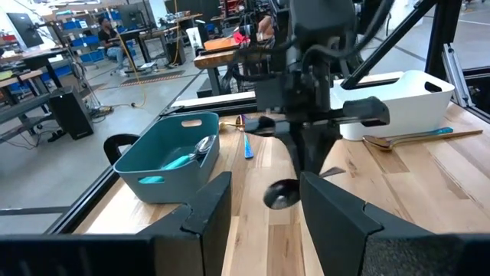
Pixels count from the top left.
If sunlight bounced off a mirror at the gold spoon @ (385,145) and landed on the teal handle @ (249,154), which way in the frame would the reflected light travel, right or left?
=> left
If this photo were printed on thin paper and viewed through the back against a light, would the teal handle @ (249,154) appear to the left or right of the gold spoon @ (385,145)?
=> right
